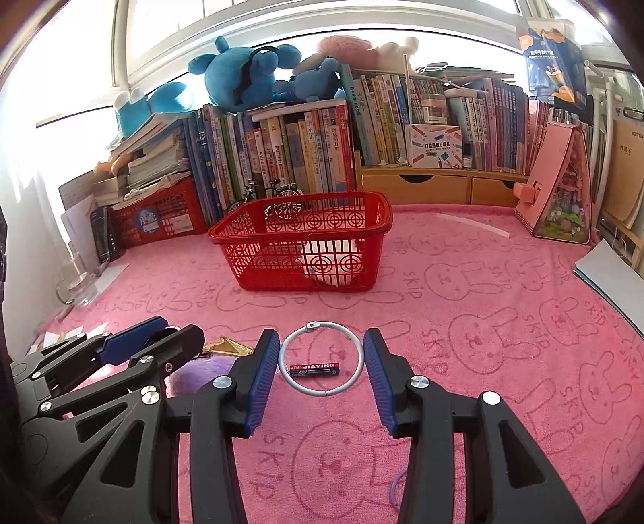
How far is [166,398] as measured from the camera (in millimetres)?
67

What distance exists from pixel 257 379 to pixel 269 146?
51.9cm

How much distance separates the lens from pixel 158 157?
1.446 ft

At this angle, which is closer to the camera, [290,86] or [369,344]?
[369,344]

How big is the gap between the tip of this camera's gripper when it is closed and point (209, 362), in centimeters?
8.7

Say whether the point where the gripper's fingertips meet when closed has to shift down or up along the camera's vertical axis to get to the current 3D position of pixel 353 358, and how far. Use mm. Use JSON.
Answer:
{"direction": "down", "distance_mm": 42}

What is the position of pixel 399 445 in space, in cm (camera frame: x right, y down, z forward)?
(5.5, 12.3, 13.9)

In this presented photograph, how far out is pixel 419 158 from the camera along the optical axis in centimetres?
44.0

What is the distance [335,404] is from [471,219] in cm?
42.2

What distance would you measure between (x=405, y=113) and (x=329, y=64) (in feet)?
0.64

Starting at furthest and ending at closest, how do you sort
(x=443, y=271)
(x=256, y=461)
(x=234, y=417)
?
(x=443, y=271) > (x=256, y=461) > (x=234, y=417)

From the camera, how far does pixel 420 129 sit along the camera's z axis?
406 mm

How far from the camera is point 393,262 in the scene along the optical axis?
1.096ft

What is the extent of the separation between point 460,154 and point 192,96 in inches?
27.47

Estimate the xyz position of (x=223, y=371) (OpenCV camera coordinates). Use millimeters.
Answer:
(-68, 69, 152)

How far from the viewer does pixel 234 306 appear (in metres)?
0.29

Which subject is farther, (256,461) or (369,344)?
(256,461)

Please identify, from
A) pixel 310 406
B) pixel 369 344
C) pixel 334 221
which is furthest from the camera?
pixel 334 221

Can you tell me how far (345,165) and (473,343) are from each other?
15.79 inches

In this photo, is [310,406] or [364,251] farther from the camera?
[364,251]

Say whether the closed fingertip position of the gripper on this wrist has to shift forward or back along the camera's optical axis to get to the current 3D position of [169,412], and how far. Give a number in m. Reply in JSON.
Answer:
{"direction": "back", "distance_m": 0.067}

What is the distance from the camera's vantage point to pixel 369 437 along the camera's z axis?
5.85 inches

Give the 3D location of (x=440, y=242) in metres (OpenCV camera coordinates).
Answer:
(0.190, -0.046, 0.363)

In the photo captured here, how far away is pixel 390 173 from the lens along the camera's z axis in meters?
0.46

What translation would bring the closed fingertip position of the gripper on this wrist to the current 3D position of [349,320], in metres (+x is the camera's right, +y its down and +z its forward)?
(0.028, 0.014, 0.125)

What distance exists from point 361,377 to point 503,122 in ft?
1.98

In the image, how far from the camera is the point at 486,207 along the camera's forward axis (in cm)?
44.1
